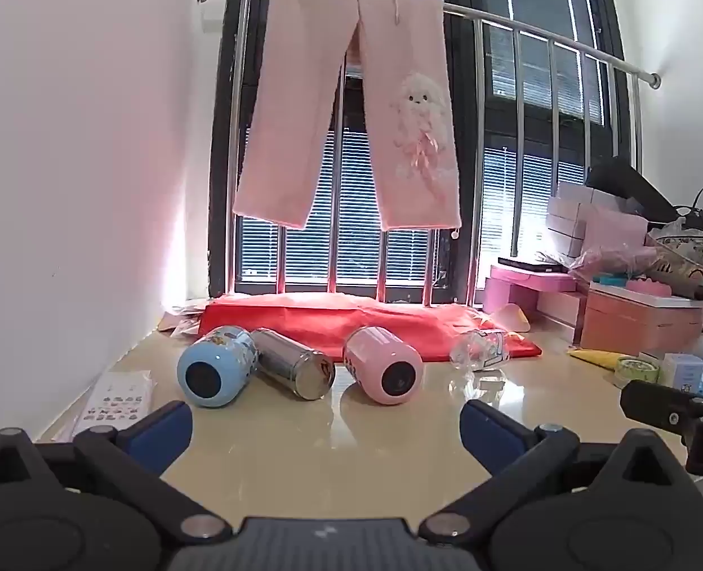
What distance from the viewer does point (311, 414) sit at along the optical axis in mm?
486

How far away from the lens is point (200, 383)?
1.514 ft

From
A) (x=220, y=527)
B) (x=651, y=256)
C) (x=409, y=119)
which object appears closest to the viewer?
(x=220, y=527)

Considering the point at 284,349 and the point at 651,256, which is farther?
the point at 651,256

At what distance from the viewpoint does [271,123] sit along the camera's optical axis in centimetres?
92.1

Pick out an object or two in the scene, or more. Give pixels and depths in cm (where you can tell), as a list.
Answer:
- beige counter (329, 464): 38.0 cm
- steel cup (295, 369): 51.0 cm
- red cloth (301, 322): 80.8 cm
- pink cup (382, 371): 51.1 cm
- sticker sheet (115, 402): 44.7 cm
- crumpled clear plastic bottle (480, 351)

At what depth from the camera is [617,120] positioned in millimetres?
1201

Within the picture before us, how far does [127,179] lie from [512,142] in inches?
41.92

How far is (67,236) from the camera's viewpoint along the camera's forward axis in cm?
42.7

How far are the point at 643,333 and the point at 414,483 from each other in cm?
55.0

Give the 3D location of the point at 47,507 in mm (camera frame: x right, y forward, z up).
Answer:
(-51, 50, -37)

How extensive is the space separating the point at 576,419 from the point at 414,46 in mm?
925

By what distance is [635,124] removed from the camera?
117.9cm

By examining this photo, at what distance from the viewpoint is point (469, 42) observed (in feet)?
3.50

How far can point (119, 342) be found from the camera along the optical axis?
2.021ft

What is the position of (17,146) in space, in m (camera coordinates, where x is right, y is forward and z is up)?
(-0.320, 0.296, 0.140)

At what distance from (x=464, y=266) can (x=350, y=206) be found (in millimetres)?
369

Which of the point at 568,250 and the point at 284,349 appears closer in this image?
the point at 284,349
